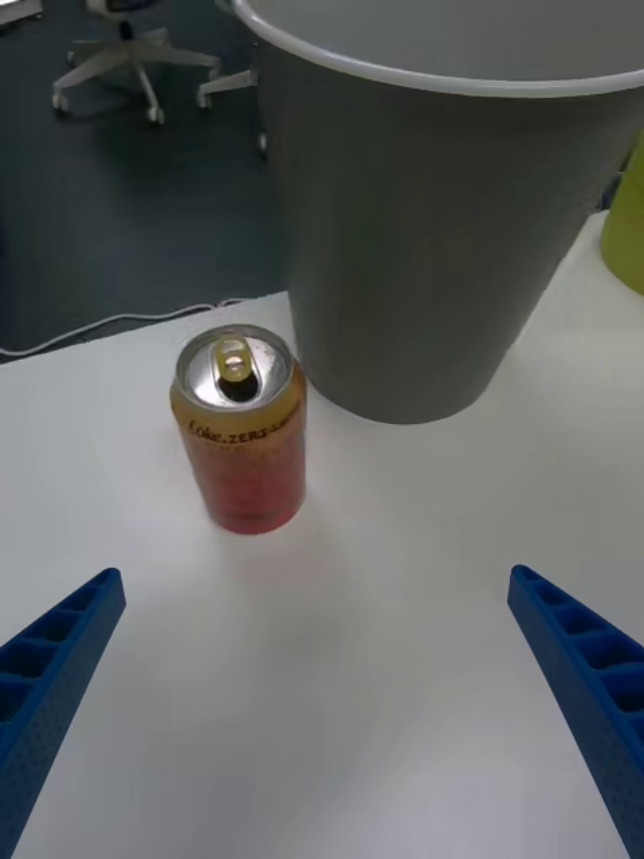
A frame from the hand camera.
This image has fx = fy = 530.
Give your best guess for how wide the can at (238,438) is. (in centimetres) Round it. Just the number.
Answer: 6
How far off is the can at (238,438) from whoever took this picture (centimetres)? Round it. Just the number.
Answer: 24
